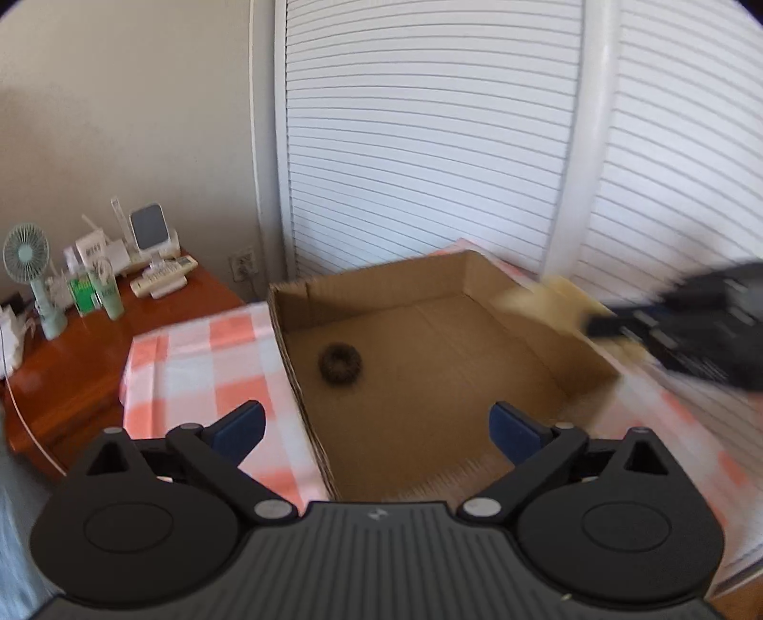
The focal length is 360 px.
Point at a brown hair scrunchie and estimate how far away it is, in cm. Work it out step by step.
Location: (340, 363)
Endpoints: (317, 364), (363, 364)
Apparent size = 363 - 317 = 46 px
Physical size: about 4.2 cm
Distance = focal length * physical size / apparent size = 360 * 4.2 / 46 = 32.9 cm
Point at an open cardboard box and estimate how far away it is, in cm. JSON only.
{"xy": [501, 282], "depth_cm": 39.0}
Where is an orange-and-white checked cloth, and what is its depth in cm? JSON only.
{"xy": [190, 362], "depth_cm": 35.1}
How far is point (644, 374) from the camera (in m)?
0.336
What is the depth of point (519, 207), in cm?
51.6
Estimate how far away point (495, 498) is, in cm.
6.2
